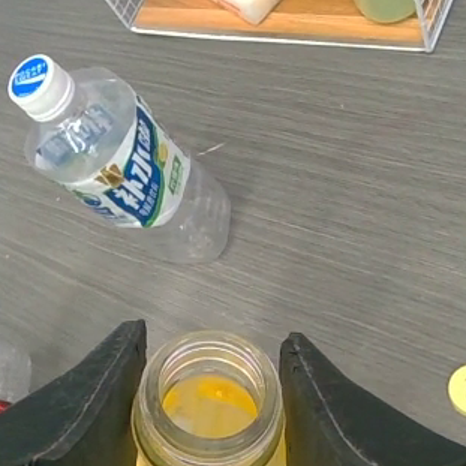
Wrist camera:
Input: Edge to edge, how wide is the blue-label Pocari Sweat bottle? Give it in inches. A rough figure will do. Reply in plain English.
Output: The real-world width of the blue-label Pocari Sweat bottle is close to 3 inches.
Input: What is the direct line distance between the blue label @ x=29, y=78 and the blue-label Pocari Sweat bottle @ x=95, y=138? Give it in inches. A rough figure will do. Reply in plain English.
Output: The distance from the blue label @ x=29, y=78 to the blue-label Pocari Sweat bottle @ x=95, y=138 is 2 inches.
